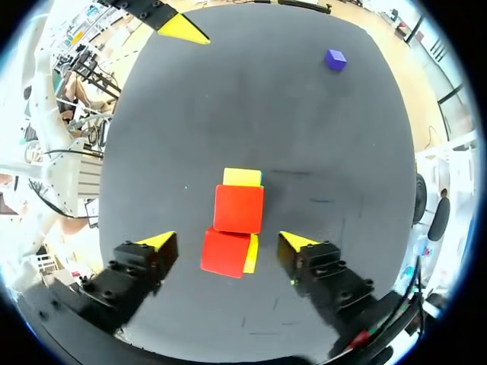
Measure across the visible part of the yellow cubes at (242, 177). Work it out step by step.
Physical size: about 3.2 cm
Edge pixels: (223, 176), (261, 178)
Size in the image = sqrt((261 - 223)^2 + (178 - 176)^2) = 38 px
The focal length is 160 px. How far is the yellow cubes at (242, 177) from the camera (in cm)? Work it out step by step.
Depth = focal length * physical size / size in the image = 160 * 3.2 / 38 = 13.5 cm
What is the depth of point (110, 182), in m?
0.256
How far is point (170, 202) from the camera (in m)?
0.231
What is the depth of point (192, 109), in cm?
23.9
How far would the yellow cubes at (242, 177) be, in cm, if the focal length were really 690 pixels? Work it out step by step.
Depth = focal length * physical size / size in the image = 690 * 3.2 / 38 = 58.1 cm
